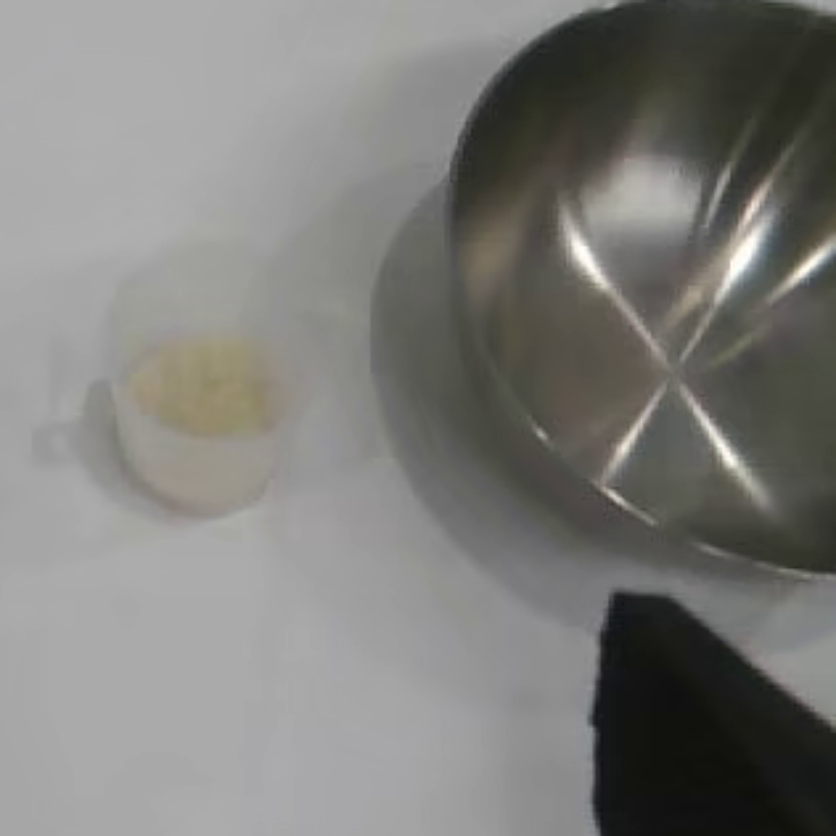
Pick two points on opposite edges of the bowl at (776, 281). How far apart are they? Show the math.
True size ~ 19.8 cm
Opposite edges: (769, 1), (769, 567)
Size in pixels = 567 - 1 = 566 px
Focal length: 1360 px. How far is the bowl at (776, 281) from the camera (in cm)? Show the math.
Distance from the camera = focal length * true size / size in pixels = 1360 * 19.8 / 566 = 47.6 cm
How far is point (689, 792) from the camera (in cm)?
10.3
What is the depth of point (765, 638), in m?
0.47
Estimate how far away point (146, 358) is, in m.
0.50
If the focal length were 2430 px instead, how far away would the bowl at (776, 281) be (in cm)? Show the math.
Distance from the camera = focal length * true size / size in pixels = 2430 * 19.8 / 566 = 85.0 cm
